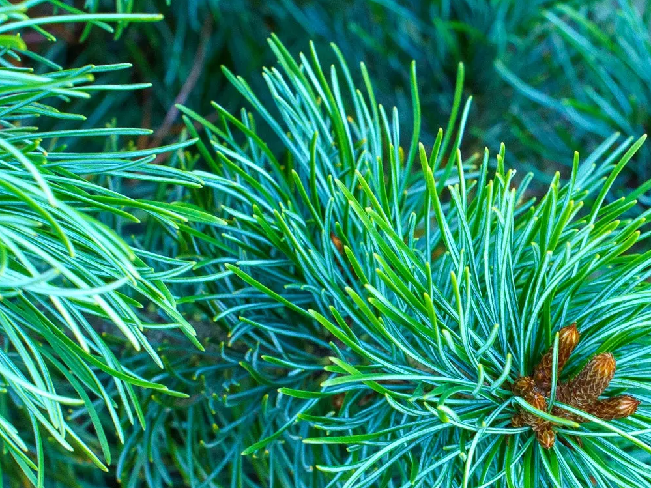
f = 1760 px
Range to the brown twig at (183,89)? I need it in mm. Depth: 463mm.
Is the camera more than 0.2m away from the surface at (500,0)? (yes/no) Yes
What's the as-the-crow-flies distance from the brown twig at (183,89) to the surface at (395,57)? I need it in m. roughly 0.056m
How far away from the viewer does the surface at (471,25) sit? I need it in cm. Roughly 46.3cm from the viewpoint.
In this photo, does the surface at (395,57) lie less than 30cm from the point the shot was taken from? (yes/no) No
